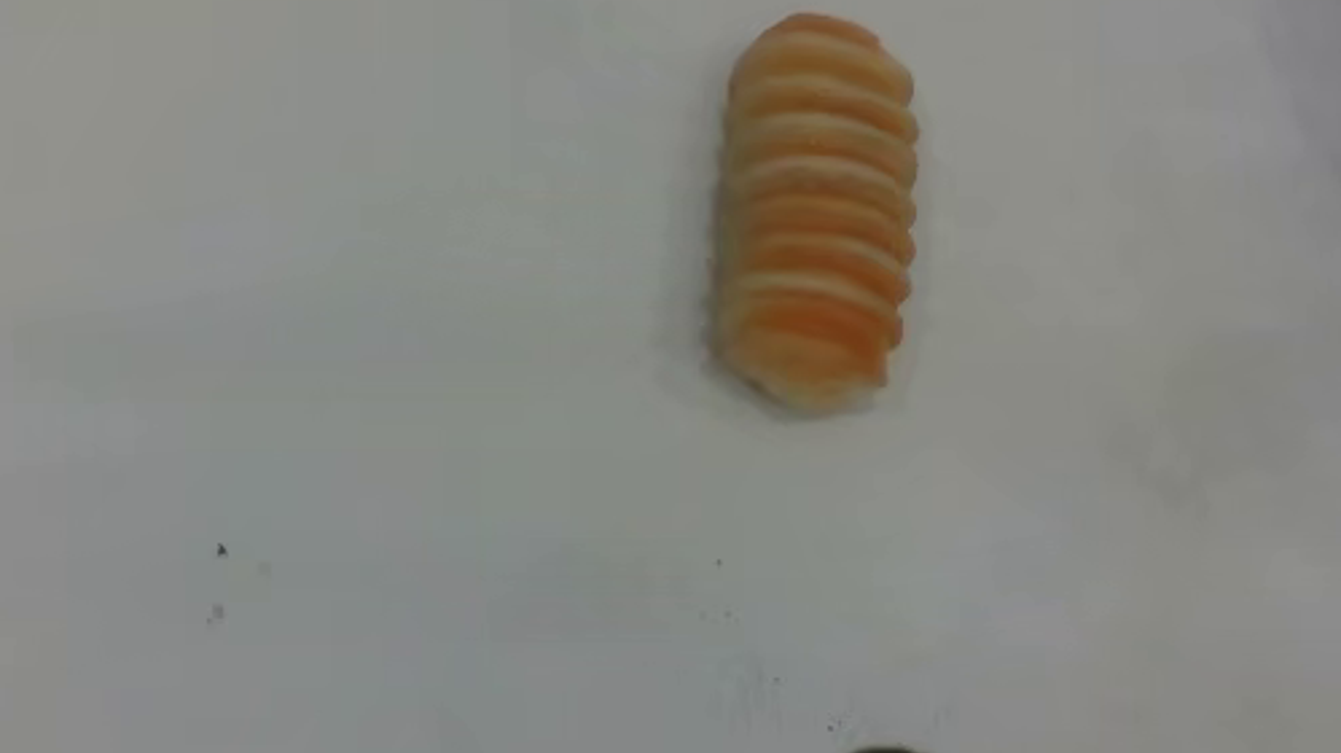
The real-world width of the bread @ (818, 170) is close to 6.2 centimeters.
The photo places the bread @ (818, 170) at a depth of 53.7 centimeters.
